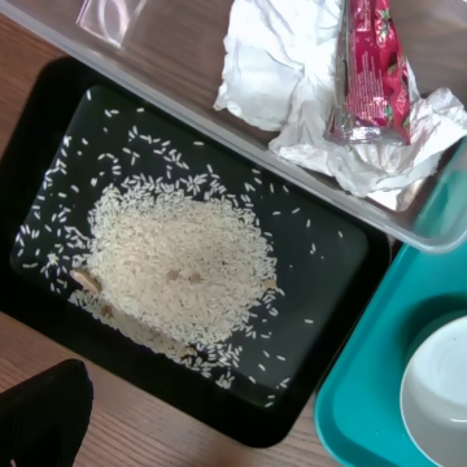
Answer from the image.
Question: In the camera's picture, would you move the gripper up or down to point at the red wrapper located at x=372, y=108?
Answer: up

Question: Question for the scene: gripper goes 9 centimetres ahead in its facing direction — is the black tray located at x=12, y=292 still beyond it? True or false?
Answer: true

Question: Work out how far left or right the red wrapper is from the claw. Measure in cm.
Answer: right by 4.8

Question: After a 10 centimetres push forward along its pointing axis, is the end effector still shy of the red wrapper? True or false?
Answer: true

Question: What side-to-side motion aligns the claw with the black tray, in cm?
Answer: left by 22.3

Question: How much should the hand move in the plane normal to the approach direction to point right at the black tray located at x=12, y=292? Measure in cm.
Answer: left by 22.3, down by 11.3

